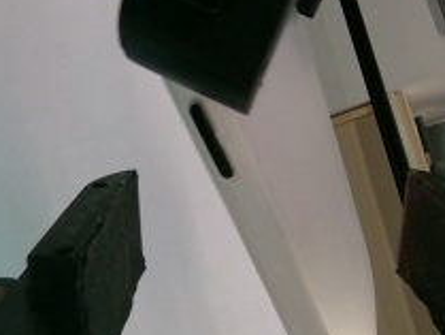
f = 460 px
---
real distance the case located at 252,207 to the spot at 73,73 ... 19.4 cm.
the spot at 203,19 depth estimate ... 6.4 cm.
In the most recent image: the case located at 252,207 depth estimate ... 9.2 cm.
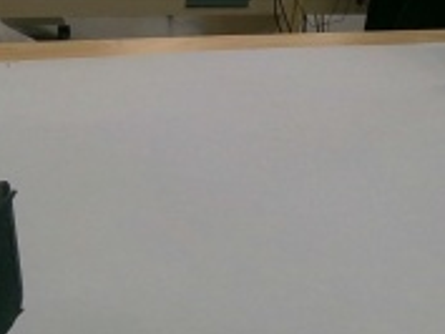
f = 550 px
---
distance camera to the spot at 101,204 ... 26.2 cm.
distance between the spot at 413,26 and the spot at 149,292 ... 145.3 cm.
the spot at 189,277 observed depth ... 22.5 cm.
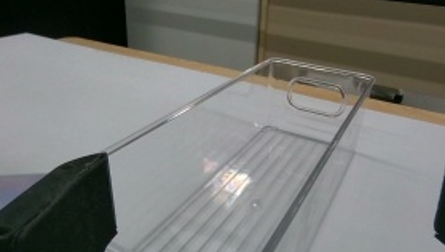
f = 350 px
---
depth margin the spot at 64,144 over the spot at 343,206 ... 7.5 cm.
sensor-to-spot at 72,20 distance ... 149.4 cm.
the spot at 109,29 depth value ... 159.8 cm.
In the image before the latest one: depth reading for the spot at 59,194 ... 26.4 cm.
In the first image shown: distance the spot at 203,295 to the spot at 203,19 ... 26.0 cm.
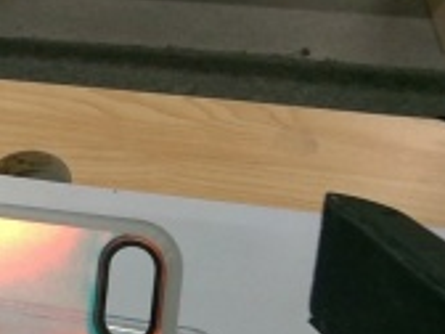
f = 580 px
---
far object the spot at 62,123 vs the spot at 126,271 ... The spot at 62,123.
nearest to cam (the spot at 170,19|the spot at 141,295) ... The spot at 141,295.
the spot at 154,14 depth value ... 149.7 cm.
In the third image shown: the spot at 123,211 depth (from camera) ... 19.6 cm.
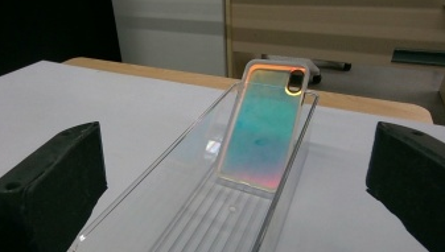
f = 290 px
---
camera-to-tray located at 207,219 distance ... 26.5 cm.
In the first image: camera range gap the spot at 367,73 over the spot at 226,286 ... 77.4 cm.
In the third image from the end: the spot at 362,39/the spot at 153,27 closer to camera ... The spot at 362,39.
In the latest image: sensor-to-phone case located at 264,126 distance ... 31.3 cm.
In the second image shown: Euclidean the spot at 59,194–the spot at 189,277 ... 8.3 cm.
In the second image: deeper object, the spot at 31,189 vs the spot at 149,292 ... The spot at 31,189.
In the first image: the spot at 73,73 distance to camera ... 25.5 cm.
